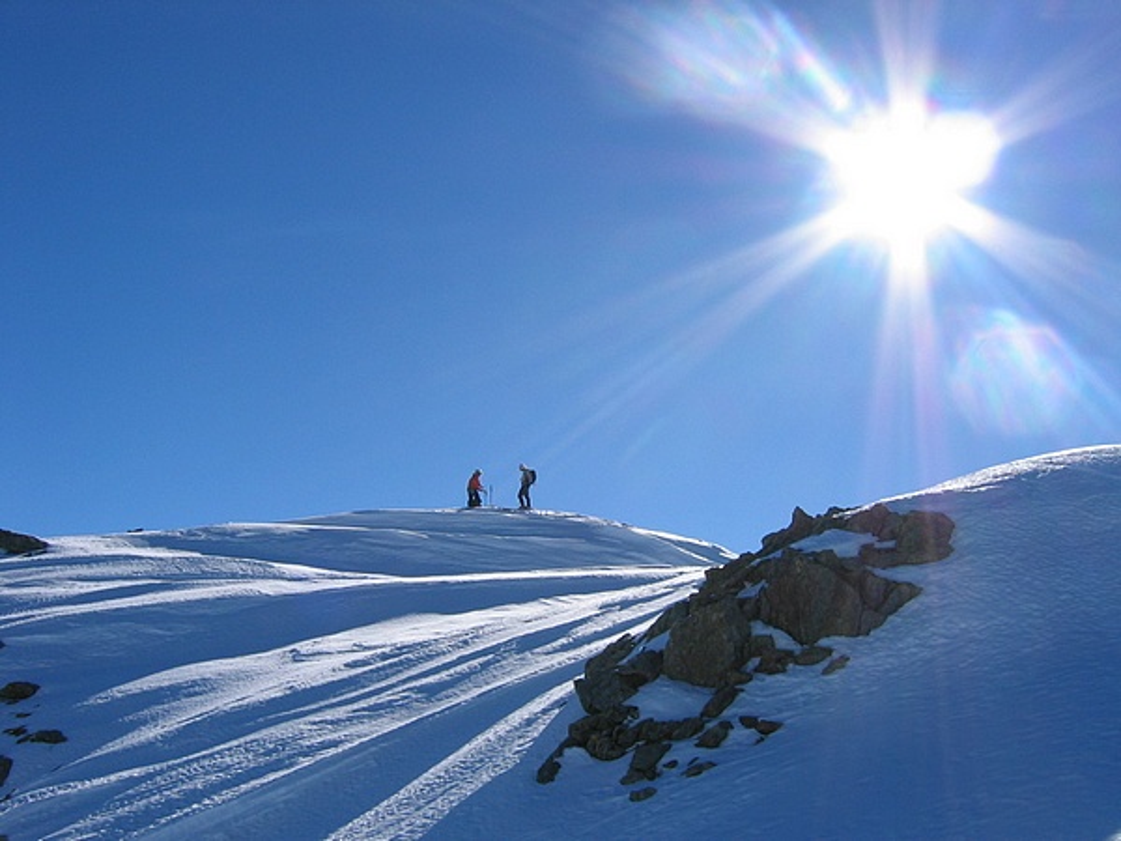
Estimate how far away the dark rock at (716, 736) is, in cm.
970.3
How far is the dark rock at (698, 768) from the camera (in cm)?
925.0
